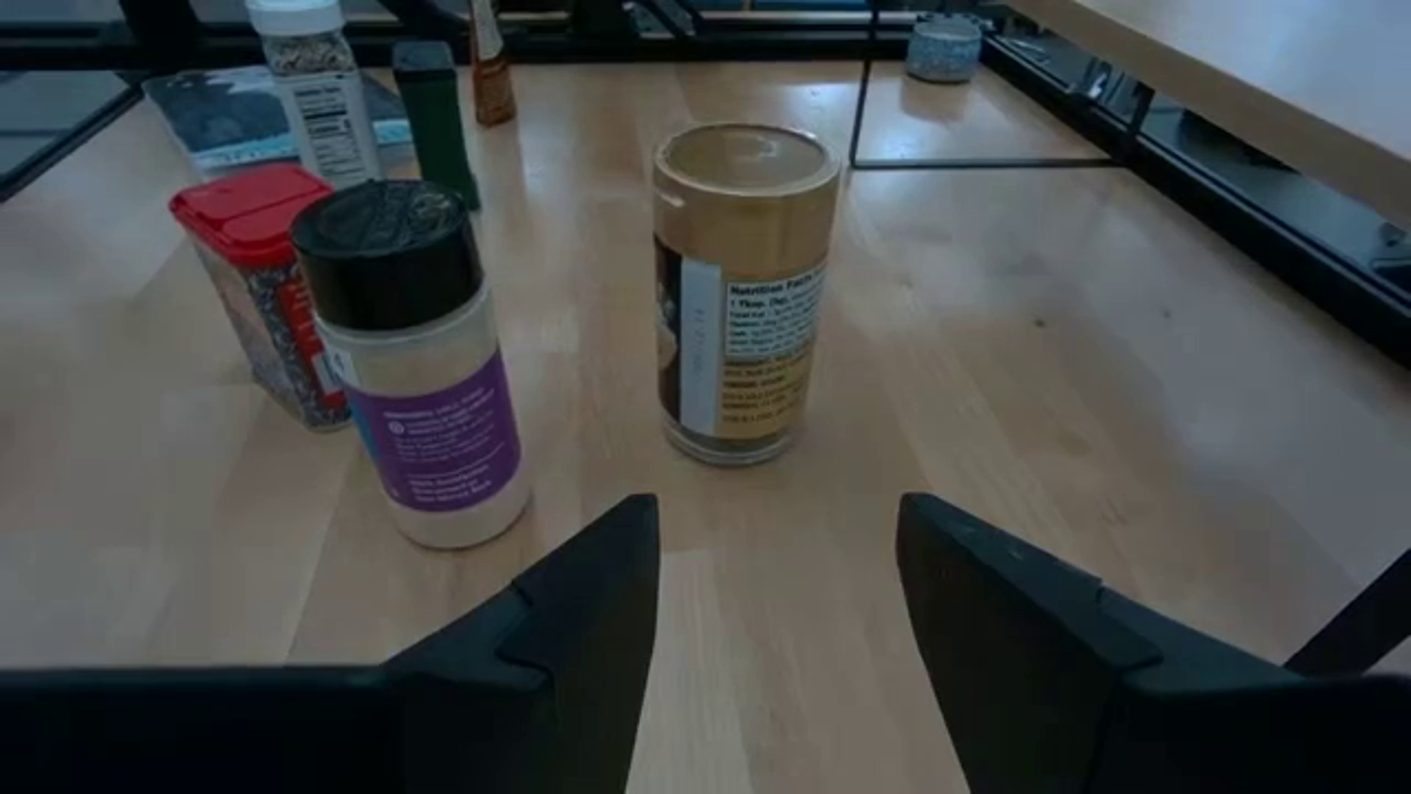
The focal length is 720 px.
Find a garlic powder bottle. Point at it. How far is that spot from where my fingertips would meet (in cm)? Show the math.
Where the fingertips would meet: pixel (781, 518), depth ~ 10.9 cm
Garlic powder bottle: pixel (419, 360), depth ~ 18.5 cm
Ahead = object depth - fingertip depth = 18.5 - 10.9 = 7.6 cm
Right of the fingertips ~ -8.7 cm
Down from the fingertips ~ -2.8 cm
Distance = sqrt(ahead**2 + right**2 + down**2) = sqrt(7.6**2 + (-8.7)**2 + (-2.8)**2) = 11.9 cm
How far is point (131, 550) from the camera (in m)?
0.238
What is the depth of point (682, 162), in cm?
22.6
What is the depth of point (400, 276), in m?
0.174
